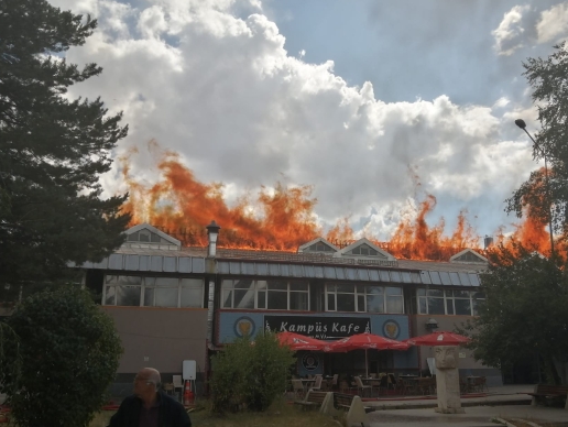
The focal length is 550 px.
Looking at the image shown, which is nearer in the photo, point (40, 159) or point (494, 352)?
point (40, 159)

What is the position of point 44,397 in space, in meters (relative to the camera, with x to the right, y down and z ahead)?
(-4.23, 3.27, 9.87)

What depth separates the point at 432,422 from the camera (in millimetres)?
13900

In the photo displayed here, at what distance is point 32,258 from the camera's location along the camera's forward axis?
15.6 metres

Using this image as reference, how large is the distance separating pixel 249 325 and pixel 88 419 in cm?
1950

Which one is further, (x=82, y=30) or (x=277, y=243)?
(x=277, y=243)

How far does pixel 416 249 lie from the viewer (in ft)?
177

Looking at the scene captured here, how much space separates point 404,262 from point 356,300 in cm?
702

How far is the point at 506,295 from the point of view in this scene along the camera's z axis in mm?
20848

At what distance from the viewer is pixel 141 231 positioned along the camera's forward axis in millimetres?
34163

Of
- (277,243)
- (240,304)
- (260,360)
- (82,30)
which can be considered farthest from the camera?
(277,243)

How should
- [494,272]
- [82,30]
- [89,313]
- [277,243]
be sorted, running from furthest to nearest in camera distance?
1. [277,243]
2. [494,272]
3. [82,30]
4. [89,313]

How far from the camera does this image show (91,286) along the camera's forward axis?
2901cm

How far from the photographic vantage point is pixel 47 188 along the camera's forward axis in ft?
53.9

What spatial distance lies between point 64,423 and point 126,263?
19.5m

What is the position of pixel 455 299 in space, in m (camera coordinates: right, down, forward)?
(10.82, 5.47, 34.18)

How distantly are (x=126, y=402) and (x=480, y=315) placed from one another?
20003mm

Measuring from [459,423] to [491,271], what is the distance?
506 inches

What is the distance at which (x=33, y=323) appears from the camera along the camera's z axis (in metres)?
10.2

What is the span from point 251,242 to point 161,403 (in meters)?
40.8

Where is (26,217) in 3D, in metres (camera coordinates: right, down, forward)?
(-7.02, 0.11, 15.41)

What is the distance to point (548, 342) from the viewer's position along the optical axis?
19.5 m

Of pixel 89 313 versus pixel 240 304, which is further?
pixel 240 304
